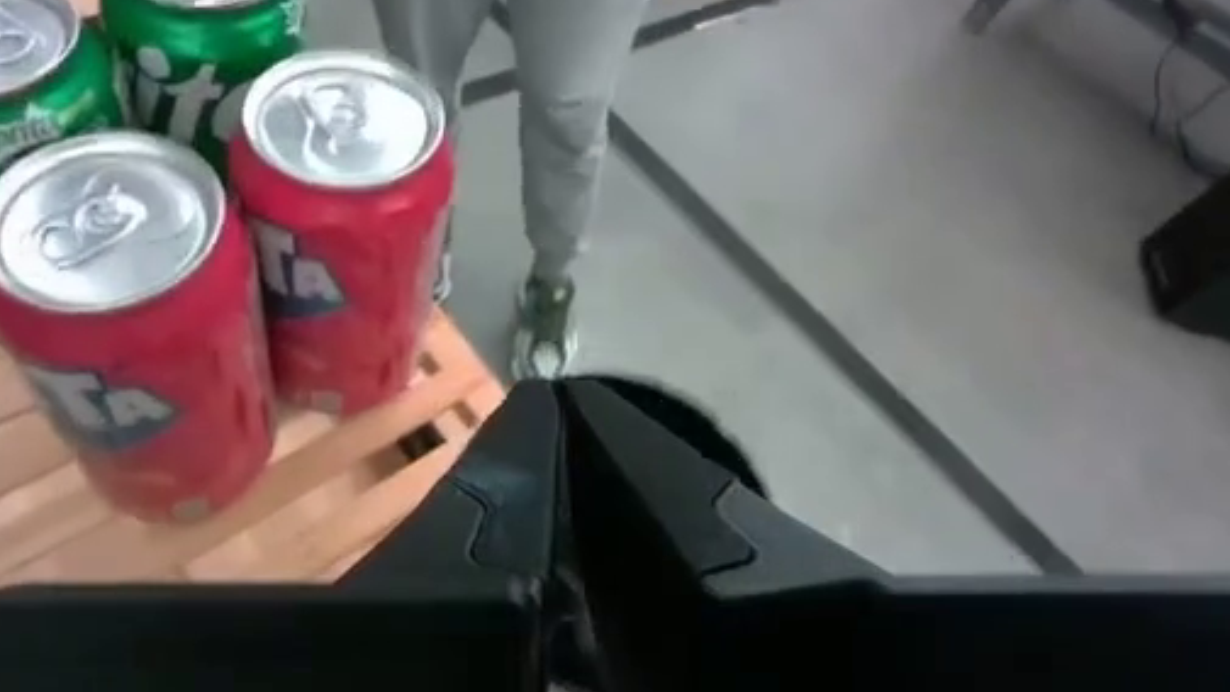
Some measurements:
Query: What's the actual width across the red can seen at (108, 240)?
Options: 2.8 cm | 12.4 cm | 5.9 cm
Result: 5.9 cm
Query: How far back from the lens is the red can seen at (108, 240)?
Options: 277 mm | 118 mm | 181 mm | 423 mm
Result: 181 mm
